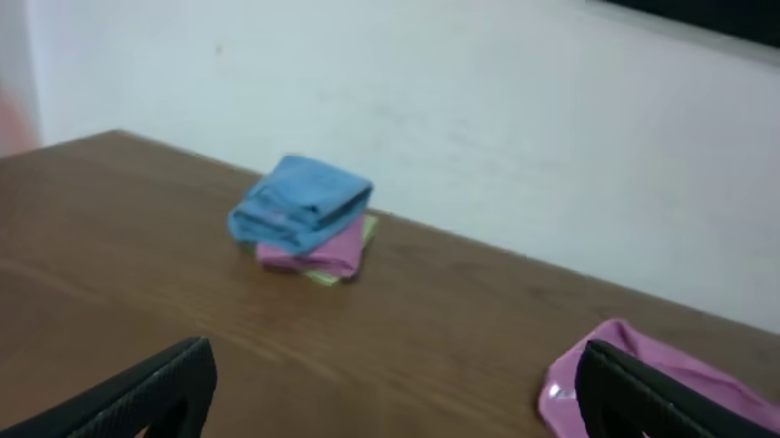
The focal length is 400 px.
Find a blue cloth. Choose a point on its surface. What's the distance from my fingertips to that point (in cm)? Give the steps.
Where the fingertips would meet: at (388, 359), depth ≈ 9.5 cm
Blue cloth: at (305, 202), depth ≈ 42.9 cm
Forward = object depth - fingertip depth = 42.9 - 9.5 = 33.4 cm
Right of the fingertips ≈ -9.4 cm
Down from the fingertips ≈ -5.3 cm
Straight-line distance = √(forward² + right² + down²) = √(33.4² + (-9.4)² + (-5.3)²) = 35.1 cm
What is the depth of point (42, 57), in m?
0.691
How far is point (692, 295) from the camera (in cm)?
64.6
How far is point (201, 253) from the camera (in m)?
0.438
